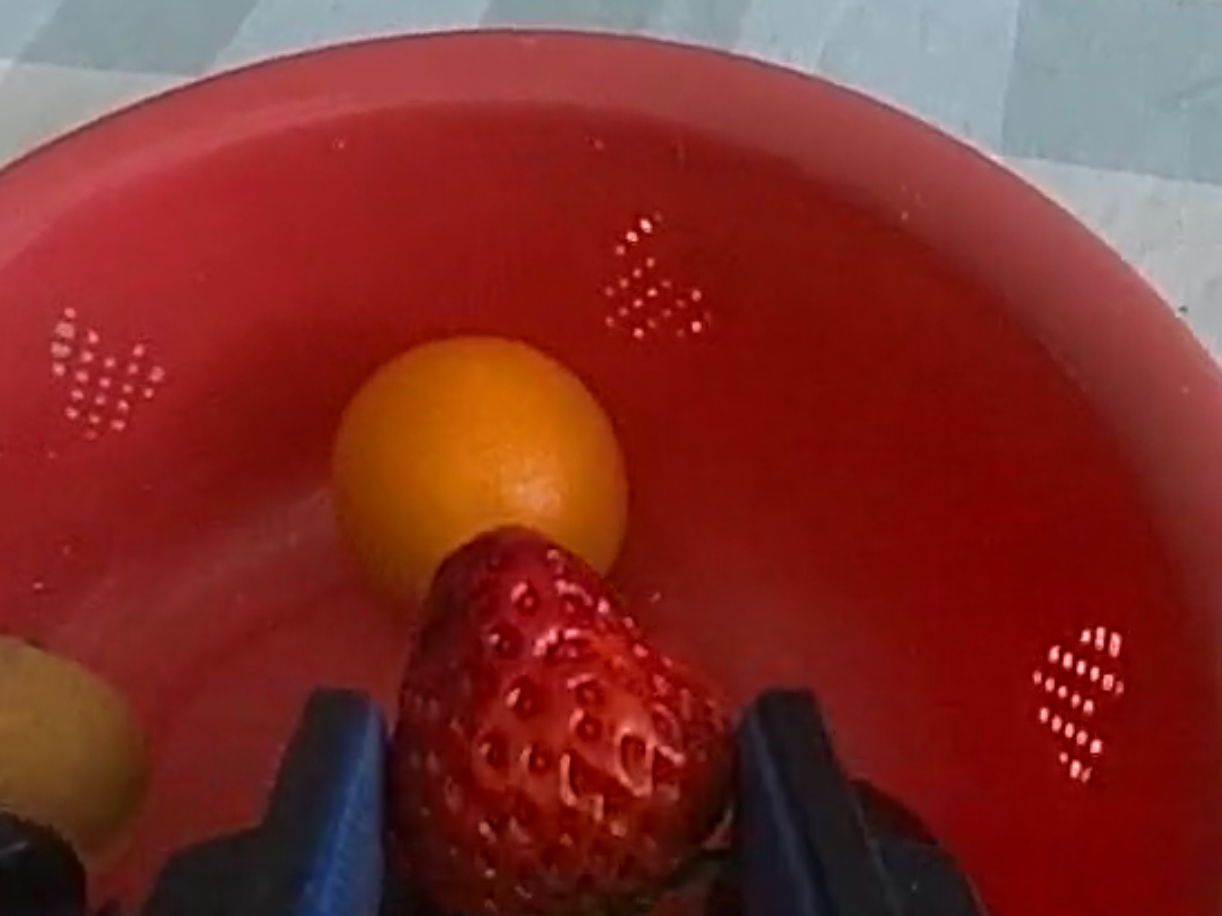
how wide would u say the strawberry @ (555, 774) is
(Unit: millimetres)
That'd be about 31 mm.

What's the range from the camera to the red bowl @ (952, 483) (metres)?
Roughly 0.157 m.

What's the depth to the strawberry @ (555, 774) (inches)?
Roughly 4.5 in.

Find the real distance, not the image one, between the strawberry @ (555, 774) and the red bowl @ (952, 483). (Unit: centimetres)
That's roughly 6.8 cm.

